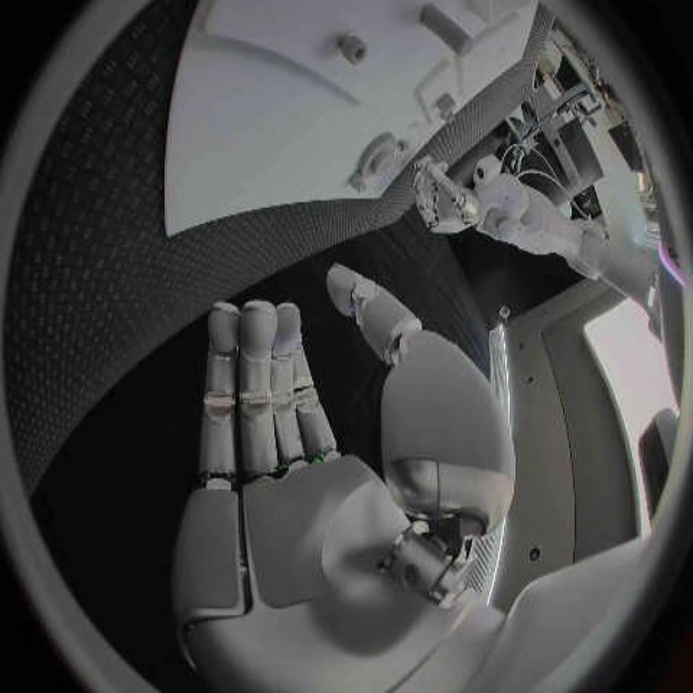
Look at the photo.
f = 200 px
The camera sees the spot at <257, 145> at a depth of 0.104 metres.
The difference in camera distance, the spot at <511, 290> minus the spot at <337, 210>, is 1.650 metres.
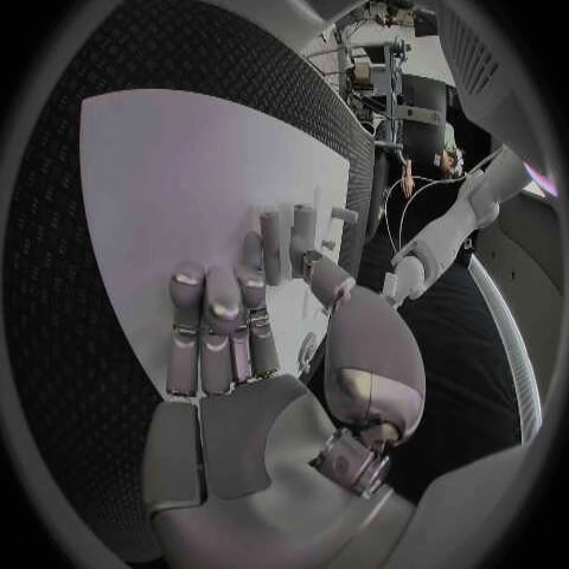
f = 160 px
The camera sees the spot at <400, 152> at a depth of 0.723 metres.
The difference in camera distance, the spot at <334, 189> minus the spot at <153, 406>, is 0.159 metres.
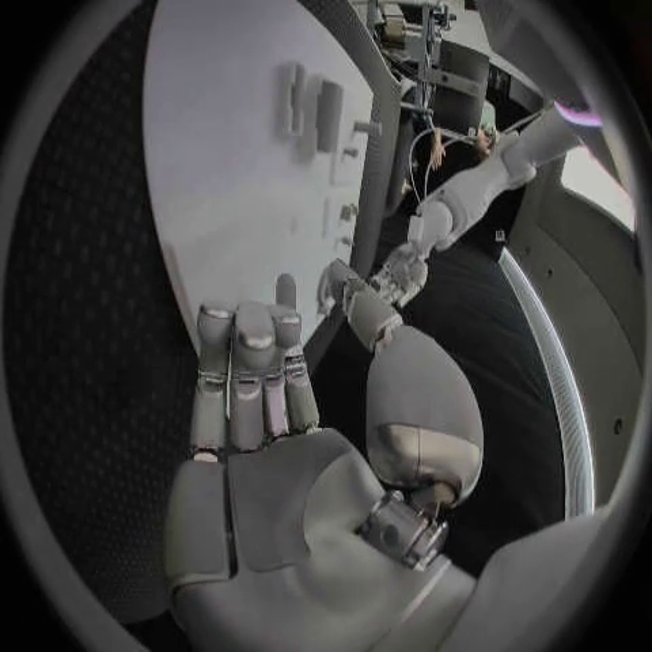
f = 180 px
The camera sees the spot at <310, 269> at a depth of 0.273 metres.
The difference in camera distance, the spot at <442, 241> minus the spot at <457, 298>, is -0.994 metres.
